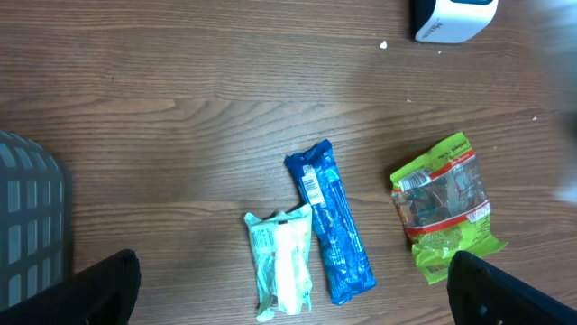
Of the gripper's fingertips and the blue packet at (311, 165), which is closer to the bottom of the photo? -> the gripper's fingertips
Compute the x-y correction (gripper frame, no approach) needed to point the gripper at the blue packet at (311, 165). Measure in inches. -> right: 1.0 inches; down: 3.4 inches
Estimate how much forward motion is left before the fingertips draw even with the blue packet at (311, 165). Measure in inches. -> ~9.7 inches
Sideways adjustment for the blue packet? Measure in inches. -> right: 1.0 inches
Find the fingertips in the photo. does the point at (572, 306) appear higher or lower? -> lower
